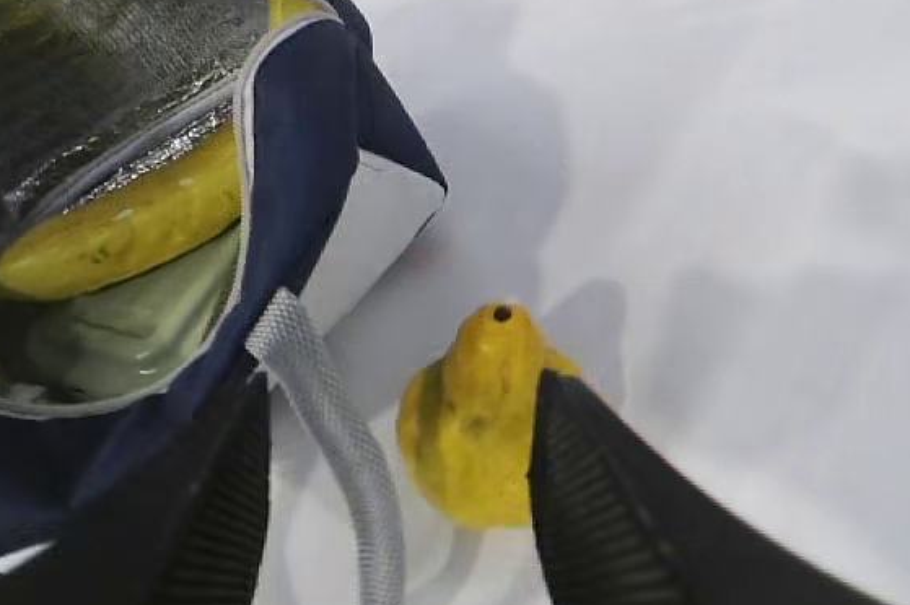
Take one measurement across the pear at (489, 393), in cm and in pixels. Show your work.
Real size ≈ 7.9 cm
Endpoints: (447, 514), (521, 306)
Size in the image = √((521 − 447)² + (514 − 306)²) = 221 px
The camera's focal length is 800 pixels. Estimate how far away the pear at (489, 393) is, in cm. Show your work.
Depth = focal length × real size / size in the image = 800 × 7.9 / 221 = 28.6 cm
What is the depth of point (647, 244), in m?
0.369
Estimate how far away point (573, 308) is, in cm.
36.2
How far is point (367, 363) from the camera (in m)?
0.380
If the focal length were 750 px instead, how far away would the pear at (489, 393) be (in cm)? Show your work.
Depth = focal length × real size / size in the image = 750 × 7.9 / 221 = 26.8 cm
